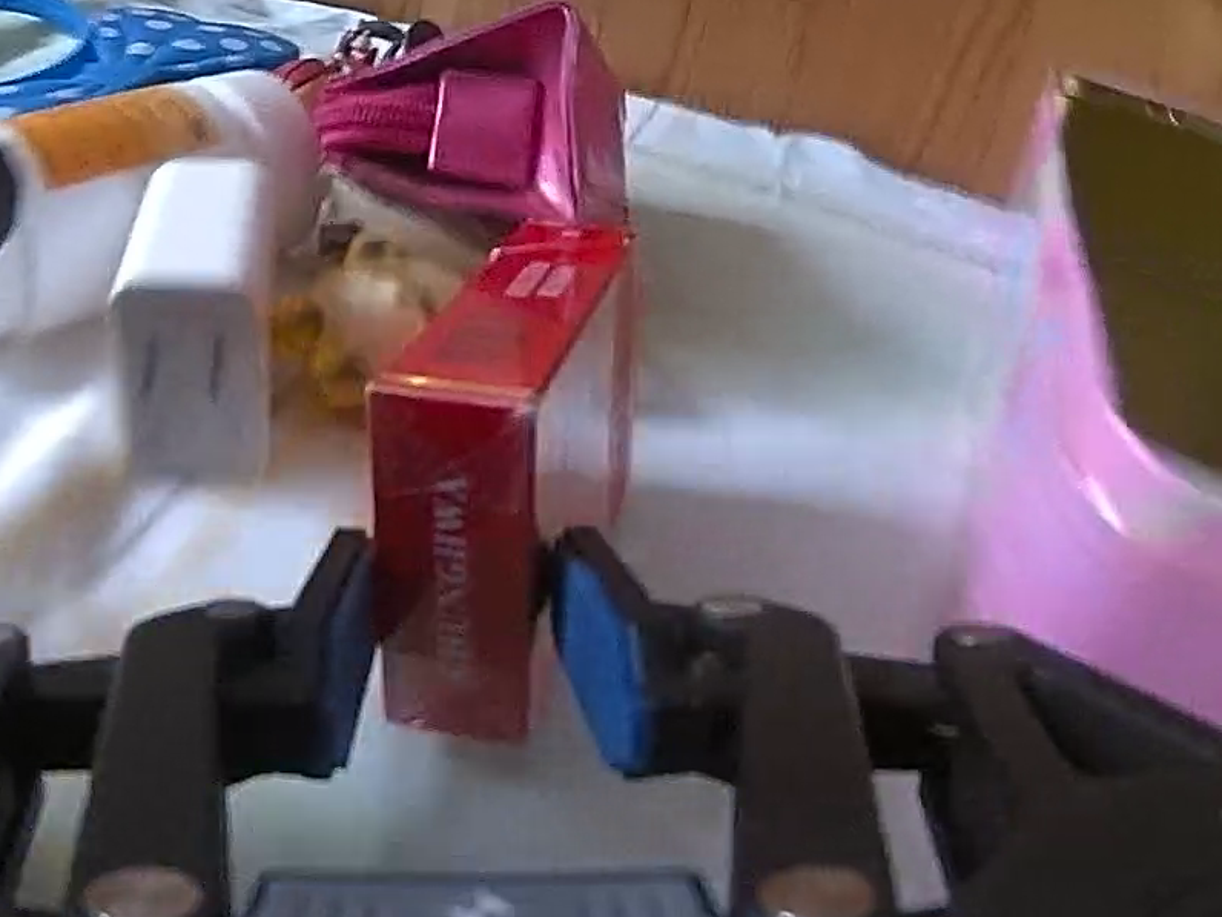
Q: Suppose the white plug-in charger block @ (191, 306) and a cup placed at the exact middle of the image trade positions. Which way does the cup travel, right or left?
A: left
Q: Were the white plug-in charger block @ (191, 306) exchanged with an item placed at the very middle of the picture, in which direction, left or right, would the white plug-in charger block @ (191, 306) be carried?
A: right
